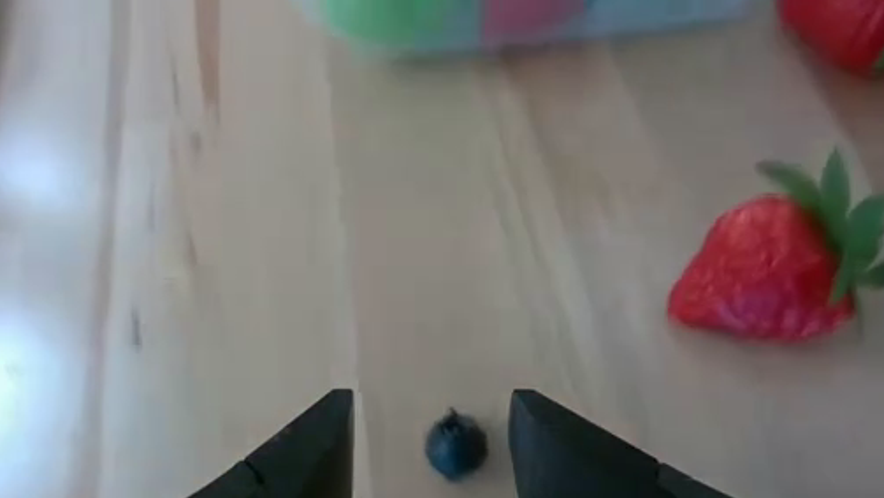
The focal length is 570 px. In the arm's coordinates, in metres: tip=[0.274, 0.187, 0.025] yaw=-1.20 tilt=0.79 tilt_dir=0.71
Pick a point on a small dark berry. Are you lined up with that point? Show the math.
Small dark berry: at (456, 446)
Where the gripper would land if lowered straight down: (475, 446)
Gap right in the picture ≈ -0.004 m
Gap up in the picture ≈ 0.000 m
Picture right, in the arm's axes = (cos(yaw), sin(yaw)) = (cos(-1.20), sin(-1.20)) = (0.362, -0.932)
Picture up, in the arm's axes = (-sin(yaw), cos(yaw)) = (0.932, 0.362)
Move = gap right × picture right + gap up × picture up = -0.004 × (0.362, -0.932) + 0.000 × (0.932, 0.362) = (-0.001, 0.004) m
New position = tip + move = (0.274, 0.187) + (-0.001, 0.004) = (0.273, 0.191) m
Length of the move = √((-0.001)² + 0.004²) = 0.004 m
Lined up (within 0.02 m)? 0.004 < 0.02, so yes
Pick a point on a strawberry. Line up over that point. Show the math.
Strawberry: at (767, 278)
Where the gripper would land if lowered straight down: (475, 446)
Gap right in the picture ≈ 0.064 m
Gap up in the picture ≈ 0.028 m
Picture right, in the arm's axes = (cos(yaw), sin(yaw)) = (cos(-1.20), sin(-1.20)) = (0.362, -0.932)
Picture up, in the arm's axes = (-sin(yaw), cos(yaw)) = (0.932, 0.362)
Move = gap right × picture right + gap up × picture up = 0.064 × (0.362, -0.932) + 0.028 × (0.932, 0.362) = (0.049, -0.050) m
New position = tip + move = (0.274, 0.187) + (0.049, -0.050) = (0.323, 0.137) m
Length of the move = √(0.049² + (-0.050)²) = 0.070 m
Lined up to begin with (within 0.02 m)? 0.070 ≥ 0.02, so no
